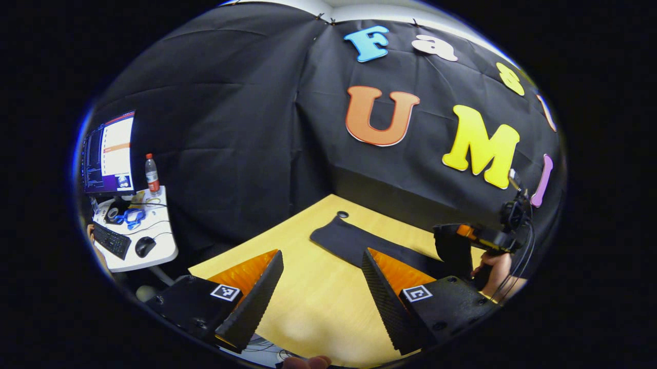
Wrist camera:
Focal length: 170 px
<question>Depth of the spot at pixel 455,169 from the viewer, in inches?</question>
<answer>20.3</answer>
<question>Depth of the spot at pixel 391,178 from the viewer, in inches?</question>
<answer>26.6</answer>
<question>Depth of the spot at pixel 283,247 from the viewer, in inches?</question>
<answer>18.4</answer>
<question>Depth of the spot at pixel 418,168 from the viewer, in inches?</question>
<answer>23.9</answer>
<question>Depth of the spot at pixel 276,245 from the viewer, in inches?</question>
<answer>18.3</answer>
